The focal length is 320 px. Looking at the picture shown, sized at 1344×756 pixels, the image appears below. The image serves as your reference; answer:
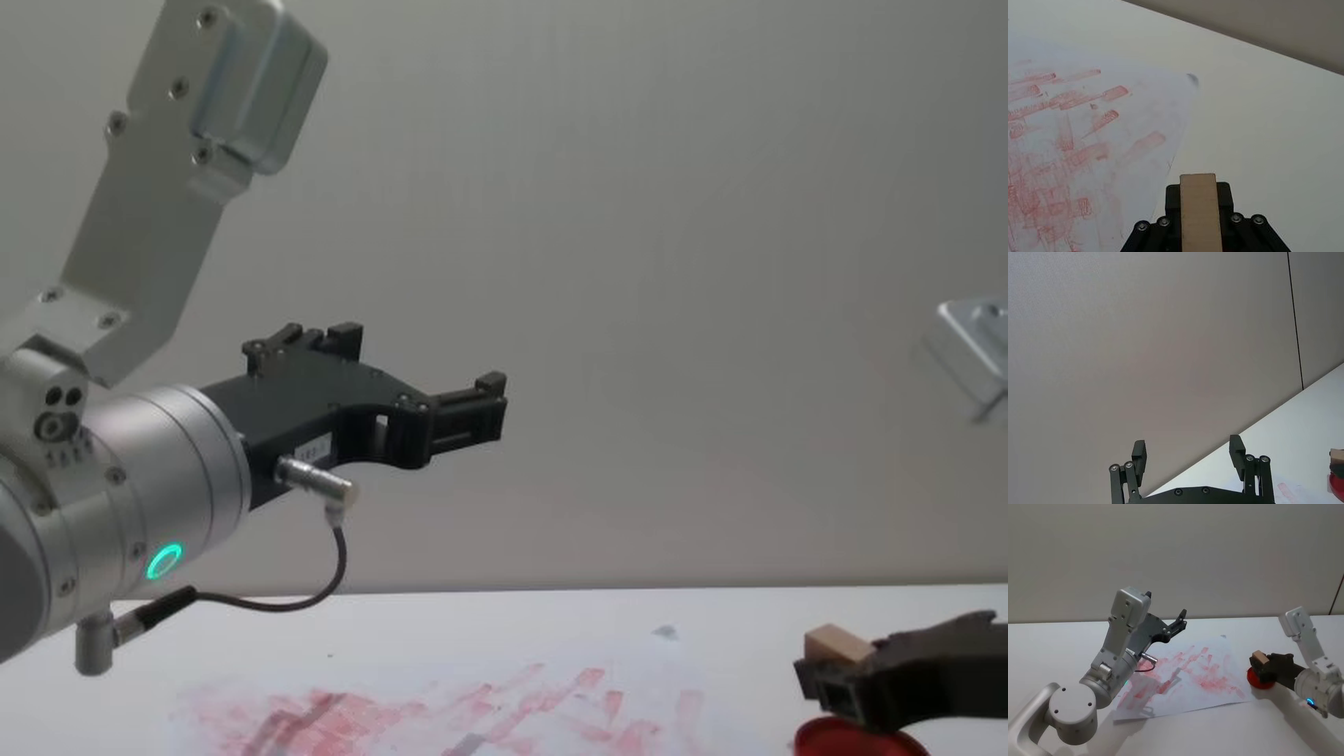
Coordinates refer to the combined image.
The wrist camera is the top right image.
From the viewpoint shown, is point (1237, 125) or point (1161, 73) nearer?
point (1237, 125)

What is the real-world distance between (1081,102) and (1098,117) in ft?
0.068

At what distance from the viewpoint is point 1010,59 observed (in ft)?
0.931

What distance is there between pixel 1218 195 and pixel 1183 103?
12.1cm

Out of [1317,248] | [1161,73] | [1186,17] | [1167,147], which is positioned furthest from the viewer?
[1186,17]

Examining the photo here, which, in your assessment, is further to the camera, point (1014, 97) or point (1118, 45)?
point (1118, 45)

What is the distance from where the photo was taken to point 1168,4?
1.080 ft

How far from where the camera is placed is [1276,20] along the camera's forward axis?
0.283m

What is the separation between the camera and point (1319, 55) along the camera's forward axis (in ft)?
0.948

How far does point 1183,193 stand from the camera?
0.157m

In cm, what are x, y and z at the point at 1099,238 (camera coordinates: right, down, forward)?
(-4.6, 6.8, 19.7)

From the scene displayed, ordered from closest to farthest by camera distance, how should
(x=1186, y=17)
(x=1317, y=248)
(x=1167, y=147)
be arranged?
(x=1317, y=248) < (x=1167, y=147) < (x=1186, y=17)

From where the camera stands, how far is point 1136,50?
0.979ft

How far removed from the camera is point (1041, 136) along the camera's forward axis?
238mm

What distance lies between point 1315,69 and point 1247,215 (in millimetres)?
156

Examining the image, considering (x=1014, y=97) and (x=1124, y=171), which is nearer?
(x=1124, y=171)

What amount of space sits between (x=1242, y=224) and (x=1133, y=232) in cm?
4.9

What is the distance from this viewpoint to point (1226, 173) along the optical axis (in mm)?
229

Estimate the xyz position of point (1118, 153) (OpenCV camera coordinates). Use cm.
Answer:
(-4.2, 2.0, 23.3)

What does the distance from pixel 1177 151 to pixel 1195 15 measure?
0.525ft

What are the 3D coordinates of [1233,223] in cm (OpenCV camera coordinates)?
(2.6, 4.4, 14.3)

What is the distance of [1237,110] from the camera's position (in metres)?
0.261

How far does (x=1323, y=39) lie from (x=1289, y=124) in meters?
0.090
